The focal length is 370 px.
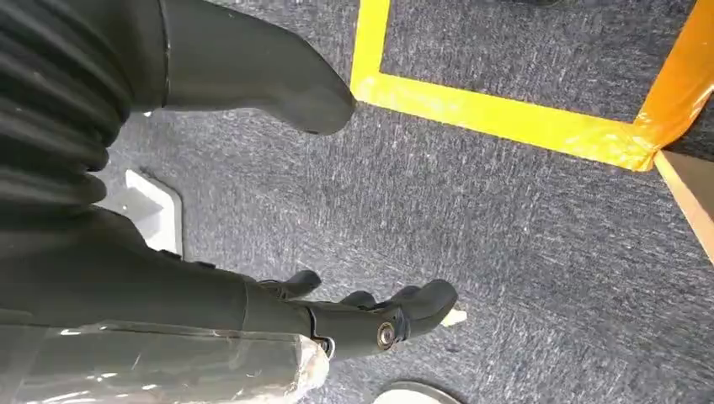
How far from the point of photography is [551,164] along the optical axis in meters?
0.558

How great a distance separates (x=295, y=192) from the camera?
2.816 feet

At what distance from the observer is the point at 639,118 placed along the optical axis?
486 mm

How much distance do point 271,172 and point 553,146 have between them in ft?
1.987

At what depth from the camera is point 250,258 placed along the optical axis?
102.3 centimetres

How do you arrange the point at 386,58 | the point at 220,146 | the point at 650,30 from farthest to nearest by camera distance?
the point at 220,146 → the point at 386,58 → the point at 650,30

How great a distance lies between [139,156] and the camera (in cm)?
117.5

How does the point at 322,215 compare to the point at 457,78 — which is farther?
the point at 322,215

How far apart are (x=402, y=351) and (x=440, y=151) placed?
1.531ft

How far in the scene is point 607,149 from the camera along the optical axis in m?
0.514

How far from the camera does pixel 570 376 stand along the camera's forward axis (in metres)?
0.638

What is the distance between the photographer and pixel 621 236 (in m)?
0.536

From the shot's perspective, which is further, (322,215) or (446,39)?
(322,215)

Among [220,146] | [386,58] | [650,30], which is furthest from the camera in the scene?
[220,146]

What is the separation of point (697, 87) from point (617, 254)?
243 millimetres

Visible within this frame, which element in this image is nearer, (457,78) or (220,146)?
(457,78)

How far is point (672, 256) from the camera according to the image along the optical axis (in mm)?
511

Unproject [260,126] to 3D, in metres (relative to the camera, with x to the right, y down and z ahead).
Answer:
(-0.231, -0.186, 0.867)

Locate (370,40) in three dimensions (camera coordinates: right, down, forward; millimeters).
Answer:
(23, -297, 659)

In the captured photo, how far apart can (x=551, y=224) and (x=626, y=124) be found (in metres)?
0.176

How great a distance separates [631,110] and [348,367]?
0.812 meters

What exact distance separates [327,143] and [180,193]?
59.9 cm

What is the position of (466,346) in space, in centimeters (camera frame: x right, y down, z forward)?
(22.1, 28.7, 73.3)
